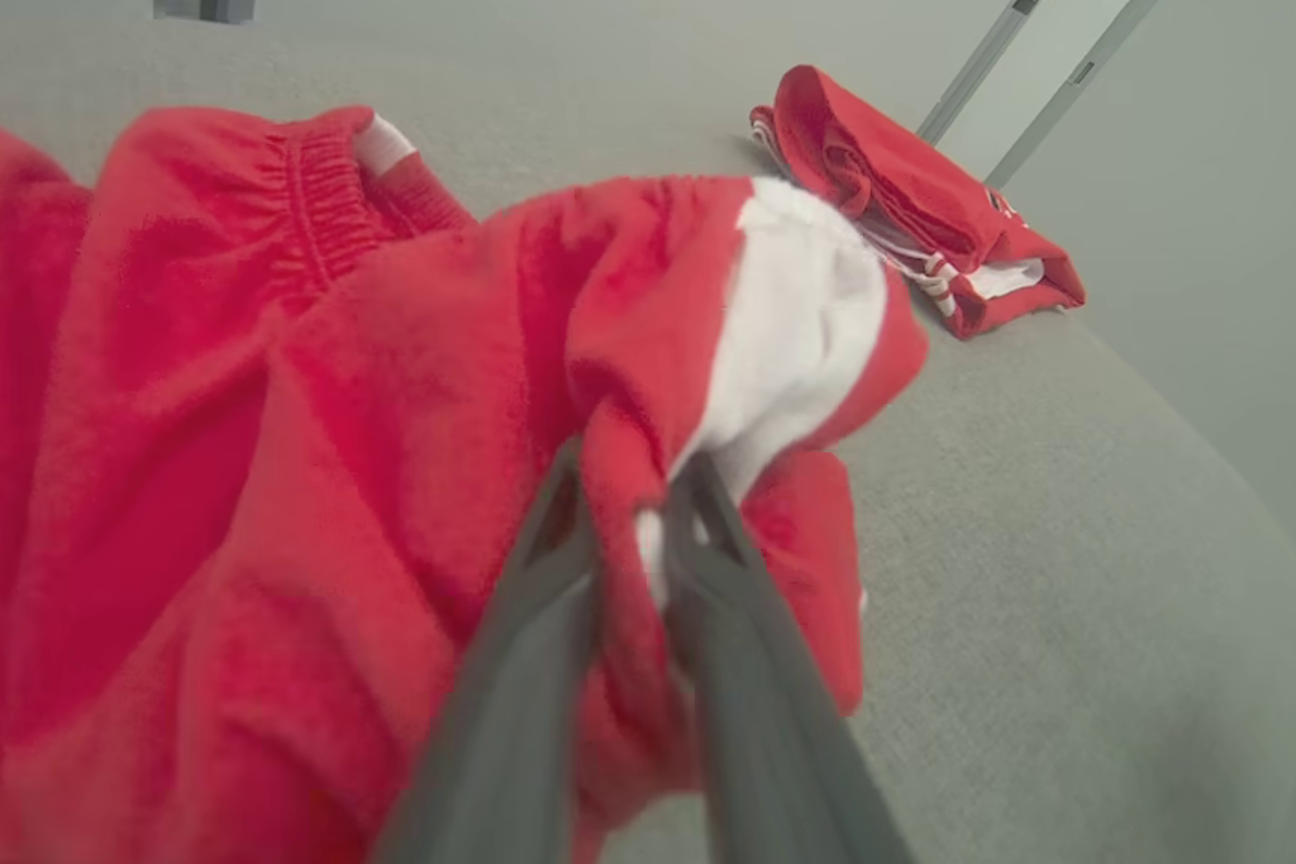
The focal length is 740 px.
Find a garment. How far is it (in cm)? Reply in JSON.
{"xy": [937, 220], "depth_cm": 37.0}
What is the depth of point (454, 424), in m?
0.10
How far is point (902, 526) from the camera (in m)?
0.23
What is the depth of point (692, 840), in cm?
14.1
